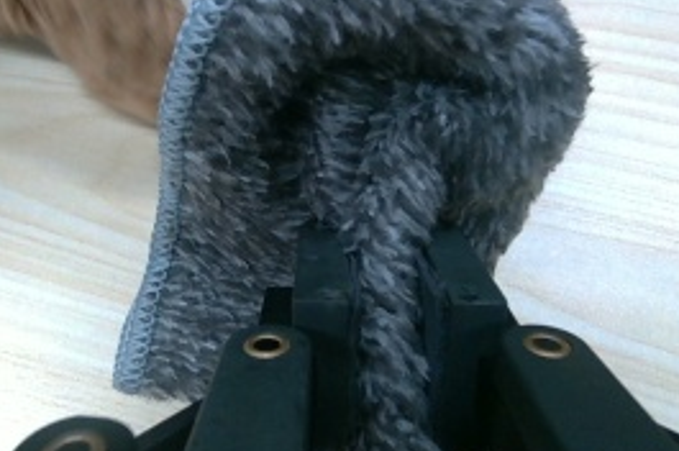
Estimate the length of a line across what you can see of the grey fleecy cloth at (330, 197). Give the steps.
Real size ≈ 6.0 cm
Edges: (165, 159), (509, 239)
Size in the image = √((509 − 165)² + (239 − 159)²) = 353 px
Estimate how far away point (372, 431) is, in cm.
7.7
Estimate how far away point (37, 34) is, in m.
0.190
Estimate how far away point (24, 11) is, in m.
0.181
